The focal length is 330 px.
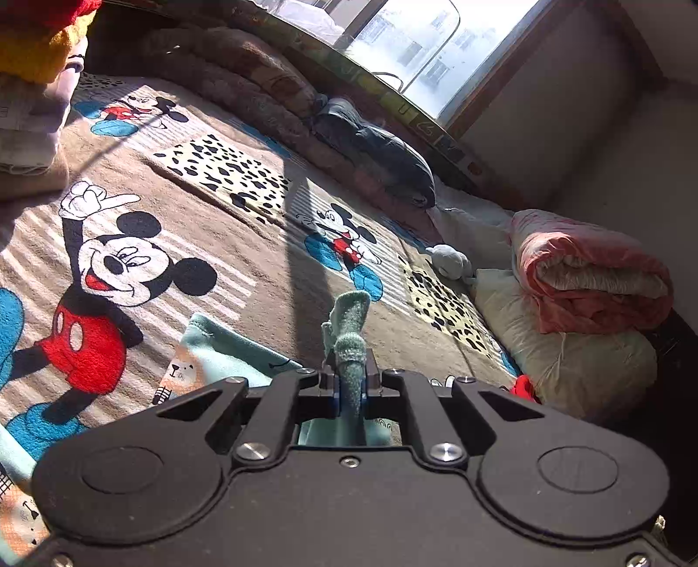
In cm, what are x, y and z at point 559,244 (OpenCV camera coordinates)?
(57.4, -10.2, 76.1)

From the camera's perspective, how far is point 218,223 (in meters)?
0.446

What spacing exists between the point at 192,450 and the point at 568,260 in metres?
0.967

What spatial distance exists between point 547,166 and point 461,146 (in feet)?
1.888

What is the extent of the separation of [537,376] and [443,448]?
80.9cm

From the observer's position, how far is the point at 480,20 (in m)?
1.178

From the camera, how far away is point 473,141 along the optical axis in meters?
1.480

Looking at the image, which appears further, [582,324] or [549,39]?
[549,39]

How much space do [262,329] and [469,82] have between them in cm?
166.5

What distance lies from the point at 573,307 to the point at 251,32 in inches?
64.66

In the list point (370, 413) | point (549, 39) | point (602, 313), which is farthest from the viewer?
point (549, 39)

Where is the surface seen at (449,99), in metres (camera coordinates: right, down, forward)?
(0.507, -0.941, 1.443)

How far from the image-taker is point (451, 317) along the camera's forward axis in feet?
2.494

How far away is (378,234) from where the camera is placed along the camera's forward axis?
35.24 inches

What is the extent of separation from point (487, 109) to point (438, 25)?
0.508 metres

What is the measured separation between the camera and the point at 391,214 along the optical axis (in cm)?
112.9

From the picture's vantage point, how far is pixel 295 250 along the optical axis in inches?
21.29

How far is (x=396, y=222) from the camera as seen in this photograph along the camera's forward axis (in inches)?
44.14

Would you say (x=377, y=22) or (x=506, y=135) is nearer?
(x=377, y=22)

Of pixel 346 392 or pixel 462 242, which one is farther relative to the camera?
pixel 462 242

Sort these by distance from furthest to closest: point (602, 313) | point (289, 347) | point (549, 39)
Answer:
point (549, 39) > point (602, 313) > point (289, 347)

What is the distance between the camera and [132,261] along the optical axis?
0.292 metres

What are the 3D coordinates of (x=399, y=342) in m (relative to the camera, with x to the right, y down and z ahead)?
(0.080, 0.101, 0.526)
